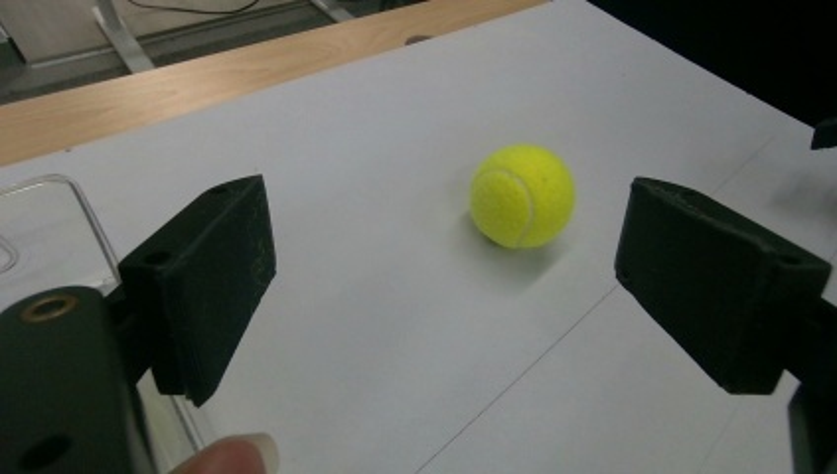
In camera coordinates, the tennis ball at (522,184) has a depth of 25 cm.
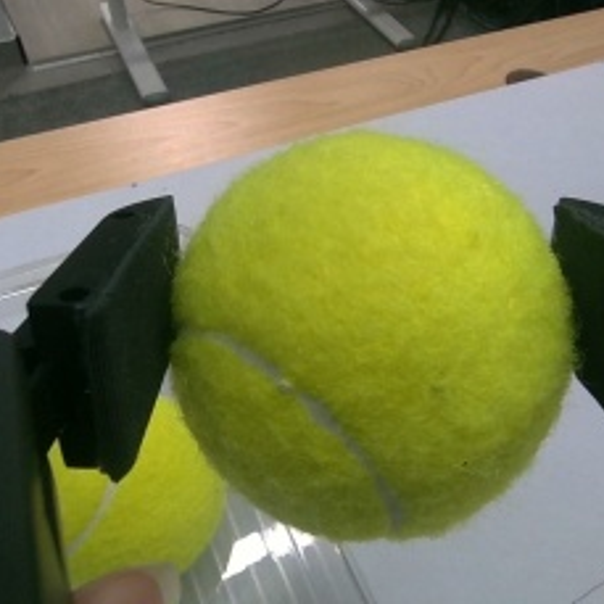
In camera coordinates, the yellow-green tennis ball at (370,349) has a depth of 8 cm.
